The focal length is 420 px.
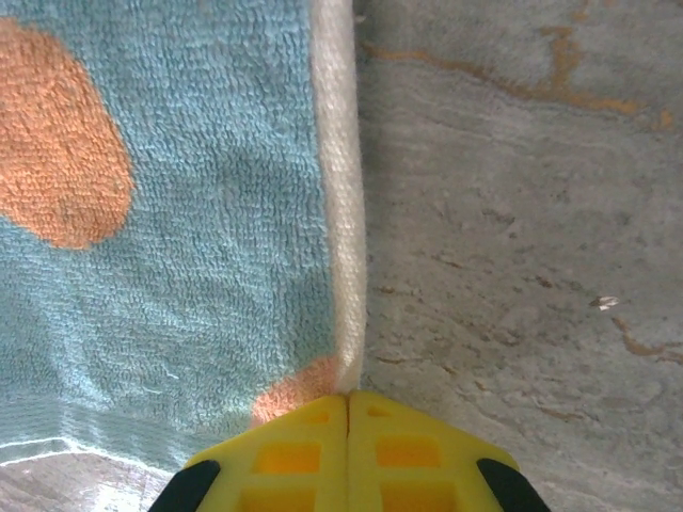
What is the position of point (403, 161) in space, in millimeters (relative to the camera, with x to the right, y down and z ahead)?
(11, -17, 73)

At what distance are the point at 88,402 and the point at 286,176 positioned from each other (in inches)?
3.63

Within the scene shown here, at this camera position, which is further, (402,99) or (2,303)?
(2,303)

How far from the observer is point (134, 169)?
0.277 ft

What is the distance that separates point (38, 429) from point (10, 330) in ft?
0.112

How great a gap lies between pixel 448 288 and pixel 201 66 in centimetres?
6.1

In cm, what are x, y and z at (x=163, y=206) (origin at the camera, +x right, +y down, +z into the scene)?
(-3.7, -1.0, 8.6)

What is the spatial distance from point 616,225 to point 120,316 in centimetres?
10.6

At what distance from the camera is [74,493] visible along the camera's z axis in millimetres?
145

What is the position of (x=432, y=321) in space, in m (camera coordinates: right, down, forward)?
(0.018, 0.013, 0.083)

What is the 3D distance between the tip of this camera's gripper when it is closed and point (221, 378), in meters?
0.031

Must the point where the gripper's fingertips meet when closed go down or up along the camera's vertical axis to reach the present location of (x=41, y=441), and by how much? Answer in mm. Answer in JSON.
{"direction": "down", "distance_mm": 21}

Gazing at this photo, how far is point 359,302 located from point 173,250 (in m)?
0.042

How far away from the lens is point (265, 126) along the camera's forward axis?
75 mm

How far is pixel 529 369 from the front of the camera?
0.266 feet

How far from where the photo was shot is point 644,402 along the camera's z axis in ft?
0.254

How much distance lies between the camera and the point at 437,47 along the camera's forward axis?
0.213 feet

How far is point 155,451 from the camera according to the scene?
11.8 cm

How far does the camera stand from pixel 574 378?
7.9 cm

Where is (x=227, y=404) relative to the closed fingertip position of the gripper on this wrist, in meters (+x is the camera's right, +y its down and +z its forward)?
(-0.029, 0.001, 0.009)

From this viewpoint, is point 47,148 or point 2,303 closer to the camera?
point 47,148

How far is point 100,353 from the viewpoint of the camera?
0.352 ft

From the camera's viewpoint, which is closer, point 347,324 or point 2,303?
point 347,324

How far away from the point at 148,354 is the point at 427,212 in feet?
0.251

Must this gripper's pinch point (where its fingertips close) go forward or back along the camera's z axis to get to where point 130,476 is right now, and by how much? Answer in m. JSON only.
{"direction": "forward", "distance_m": 0.039}
